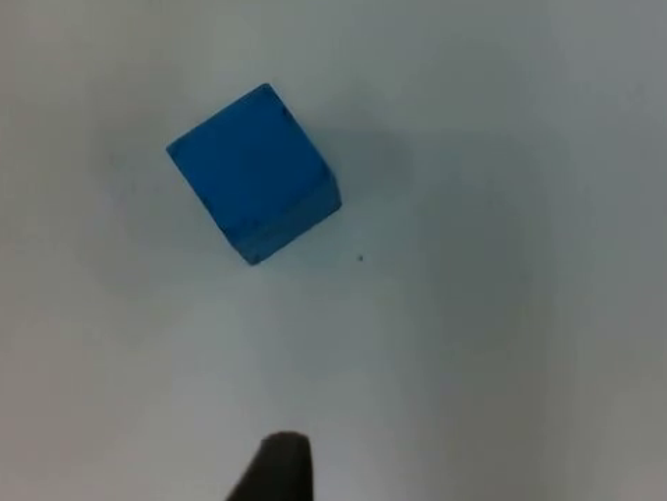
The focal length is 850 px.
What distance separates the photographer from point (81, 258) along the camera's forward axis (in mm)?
383

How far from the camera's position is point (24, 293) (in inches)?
15.04

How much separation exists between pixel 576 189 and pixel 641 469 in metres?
0.120

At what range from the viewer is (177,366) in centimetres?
36.9

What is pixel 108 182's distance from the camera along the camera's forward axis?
0.390 m

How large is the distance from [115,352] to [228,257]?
64 mm

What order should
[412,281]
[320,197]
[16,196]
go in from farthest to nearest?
[16,196], [412,281], [320,197]

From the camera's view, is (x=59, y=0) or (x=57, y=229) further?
(x=59, y=0)

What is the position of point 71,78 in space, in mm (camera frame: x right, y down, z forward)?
(-122, -80, 403)

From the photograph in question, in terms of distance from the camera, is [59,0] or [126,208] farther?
[59,0]

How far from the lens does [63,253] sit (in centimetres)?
38.5

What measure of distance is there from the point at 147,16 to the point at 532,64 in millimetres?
181

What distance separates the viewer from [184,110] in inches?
15.55

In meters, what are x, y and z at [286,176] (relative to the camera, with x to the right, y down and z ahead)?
(-0.018, -0.029, 0.331)

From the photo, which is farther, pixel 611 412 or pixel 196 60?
pixel 196 60

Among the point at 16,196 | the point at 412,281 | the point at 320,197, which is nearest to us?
the point at 320,197

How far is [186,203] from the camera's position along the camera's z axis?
0.385 meters

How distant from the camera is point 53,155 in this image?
39.5 cm

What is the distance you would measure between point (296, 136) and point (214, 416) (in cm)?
12.5

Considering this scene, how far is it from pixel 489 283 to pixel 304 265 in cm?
8.1

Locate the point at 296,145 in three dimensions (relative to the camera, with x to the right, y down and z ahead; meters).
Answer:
(-0.014, -0.041, 0.334)

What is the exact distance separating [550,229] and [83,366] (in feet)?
0.694

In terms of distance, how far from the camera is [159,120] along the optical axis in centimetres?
39.5
